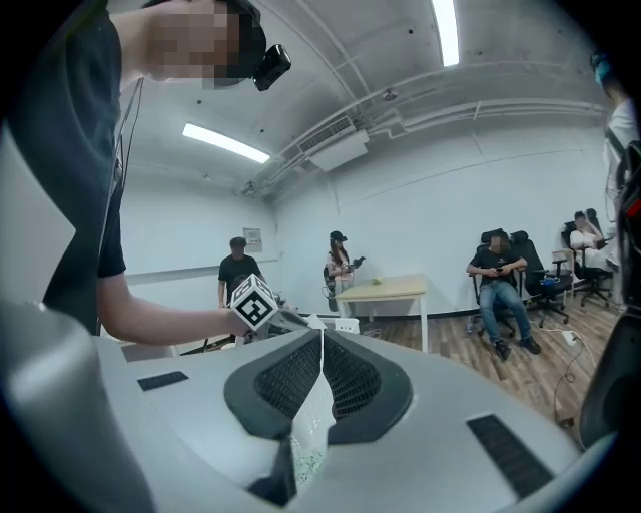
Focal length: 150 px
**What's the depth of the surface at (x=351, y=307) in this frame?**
Maybe 7.1 feet.

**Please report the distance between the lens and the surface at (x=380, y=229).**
7.8 feet or so.

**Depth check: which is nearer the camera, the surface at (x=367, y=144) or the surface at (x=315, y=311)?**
The surface at (x=367, y=144) is nearer the lens.

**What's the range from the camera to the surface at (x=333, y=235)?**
Depth: 6.9 feet.

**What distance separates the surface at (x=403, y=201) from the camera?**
The camera is 7.0 feet from the surface at (x=403, y=201).

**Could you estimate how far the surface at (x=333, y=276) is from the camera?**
The camera is 7.1 feet from the surface at (x=333, y=276).

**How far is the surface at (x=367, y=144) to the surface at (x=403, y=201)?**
My estimate is 4.2 feet.

